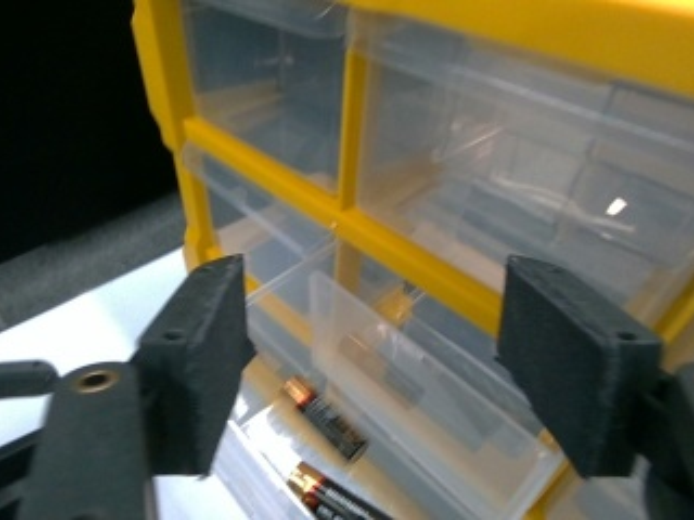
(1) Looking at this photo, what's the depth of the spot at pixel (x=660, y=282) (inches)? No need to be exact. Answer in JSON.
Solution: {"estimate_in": 5}
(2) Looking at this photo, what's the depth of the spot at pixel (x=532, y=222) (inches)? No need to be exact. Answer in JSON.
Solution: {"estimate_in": 6}
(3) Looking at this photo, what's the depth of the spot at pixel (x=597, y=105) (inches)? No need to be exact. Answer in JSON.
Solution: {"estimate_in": 4}
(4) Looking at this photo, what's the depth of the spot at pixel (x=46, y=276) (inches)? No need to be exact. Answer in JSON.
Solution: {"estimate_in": 49}
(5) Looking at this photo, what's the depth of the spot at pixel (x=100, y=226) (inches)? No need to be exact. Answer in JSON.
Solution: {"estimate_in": 53}
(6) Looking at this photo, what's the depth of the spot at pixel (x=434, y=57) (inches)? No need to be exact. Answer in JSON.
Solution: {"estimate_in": 5}
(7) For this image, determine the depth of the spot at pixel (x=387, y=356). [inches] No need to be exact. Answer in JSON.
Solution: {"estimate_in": 8}
